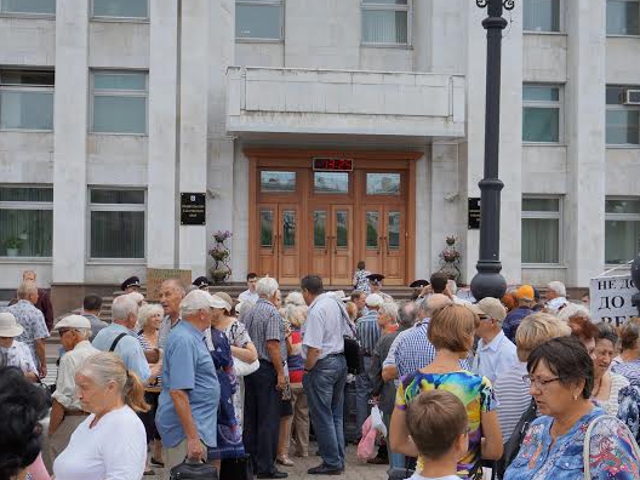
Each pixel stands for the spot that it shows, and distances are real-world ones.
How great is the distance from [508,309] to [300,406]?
3.14 metres

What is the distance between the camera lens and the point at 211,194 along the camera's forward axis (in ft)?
91.9

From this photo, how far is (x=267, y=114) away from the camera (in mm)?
26245

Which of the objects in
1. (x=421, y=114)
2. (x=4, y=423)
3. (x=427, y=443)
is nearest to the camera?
(x=4, y=423)

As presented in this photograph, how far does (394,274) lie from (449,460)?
25.2 m

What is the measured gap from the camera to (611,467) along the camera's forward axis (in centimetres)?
378

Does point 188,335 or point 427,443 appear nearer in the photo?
point 427,443

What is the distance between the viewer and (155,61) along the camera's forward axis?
2749cm

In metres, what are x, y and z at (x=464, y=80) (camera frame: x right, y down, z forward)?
(3.96, -4.36, 27.65)

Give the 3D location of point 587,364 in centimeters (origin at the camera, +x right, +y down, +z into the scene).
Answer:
(109, 51, 410)

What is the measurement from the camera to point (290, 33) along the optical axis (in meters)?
28.9

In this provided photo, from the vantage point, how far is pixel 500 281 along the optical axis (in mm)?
13082

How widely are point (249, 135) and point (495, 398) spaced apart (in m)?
21.7

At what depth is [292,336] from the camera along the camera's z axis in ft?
41.8

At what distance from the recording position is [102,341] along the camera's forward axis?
8.99 m

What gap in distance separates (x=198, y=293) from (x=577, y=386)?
435 cm

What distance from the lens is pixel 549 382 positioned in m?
4.03

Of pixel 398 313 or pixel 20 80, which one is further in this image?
pixel 20 80

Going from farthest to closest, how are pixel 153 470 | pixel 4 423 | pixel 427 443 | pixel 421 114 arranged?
pixel 421 114 > pixel 153 470 > pixel 427 443 > pixel 4 423

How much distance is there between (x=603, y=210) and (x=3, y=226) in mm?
16969

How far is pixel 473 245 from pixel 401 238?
2.15 meters

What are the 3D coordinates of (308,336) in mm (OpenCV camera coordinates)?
(-134, 1130, 11845)
